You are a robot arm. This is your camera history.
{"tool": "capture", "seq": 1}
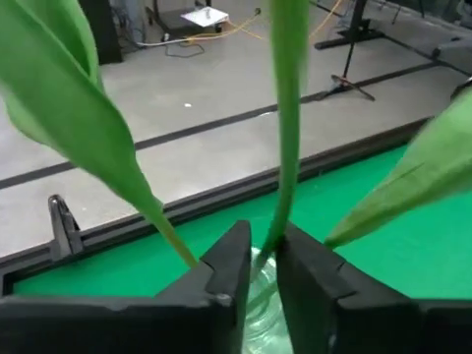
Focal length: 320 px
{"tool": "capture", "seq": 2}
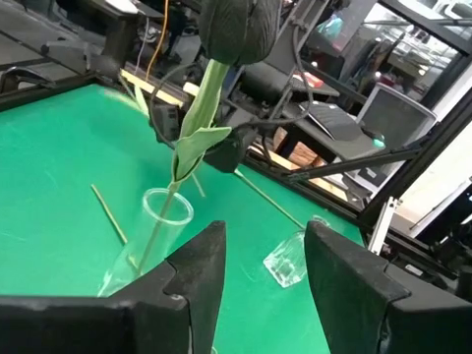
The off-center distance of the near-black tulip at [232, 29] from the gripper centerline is 0.011 metres left.
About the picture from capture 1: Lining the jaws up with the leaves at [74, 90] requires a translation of 0.044 metres left and 0.050 metres up.
